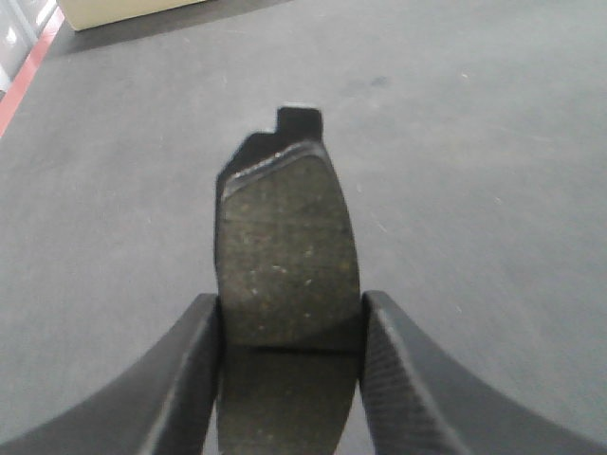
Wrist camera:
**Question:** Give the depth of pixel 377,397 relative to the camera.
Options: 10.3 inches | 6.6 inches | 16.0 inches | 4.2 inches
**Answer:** 4.2 inches

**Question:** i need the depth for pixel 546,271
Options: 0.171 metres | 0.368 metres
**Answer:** 0.368 metres

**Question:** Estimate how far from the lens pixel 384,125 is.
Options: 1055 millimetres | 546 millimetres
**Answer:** 546 millimetres

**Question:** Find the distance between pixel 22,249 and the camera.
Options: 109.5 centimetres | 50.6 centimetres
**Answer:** 50.6 centimetres

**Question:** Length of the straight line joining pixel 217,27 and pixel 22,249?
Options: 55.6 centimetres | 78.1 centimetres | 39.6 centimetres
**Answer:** 55.6 centimetres

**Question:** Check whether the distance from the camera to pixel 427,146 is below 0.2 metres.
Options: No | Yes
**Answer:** No

